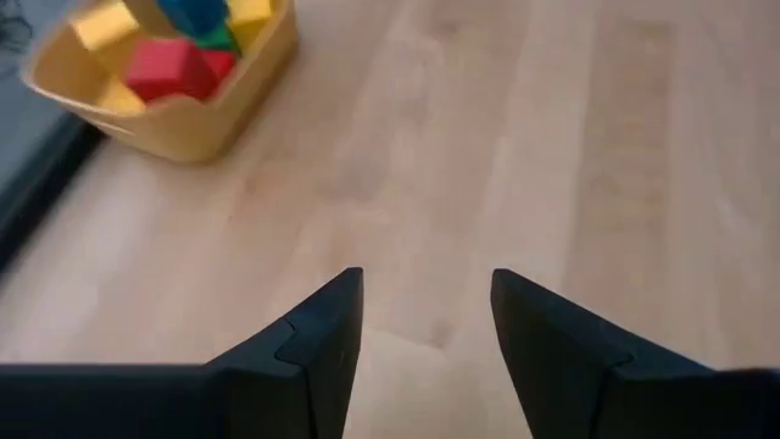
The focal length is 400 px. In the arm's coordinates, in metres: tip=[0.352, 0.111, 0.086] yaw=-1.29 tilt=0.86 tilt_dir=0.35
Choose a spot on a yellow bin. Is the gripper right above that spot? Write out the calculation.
Yellow bin: pixel (195, 116)
Going straight down, the gripper lands at: (430, 354)
Offset right in the image ≈ -0.120 m
Offset up in the image ≈ 0.116 m
Image right, in the arm's axes = (cos(yaw), sin(yaw)) = (cos(-1.29), sin(-1.29)) = (0.277, -0.961)
Image up, in the arm's axes = (-sin(yaw), cos(yaw)) = (0.961, 0.277)
Move = offset right · image right + offset up · image up = -0.120 · (0.277, -0.961) + 0.116 · (0.961, 0.277) = (0.078, 0.147) m
Goal = tip + move = (0.352, 0.111) + (0.078, 0.147) = (0.430, 0.258) m
Length of the move = √(0.078² + 0.147²) = 0.166 m
Lined up (within 0.02 m)? 0.166 ≥ 0.02, so no
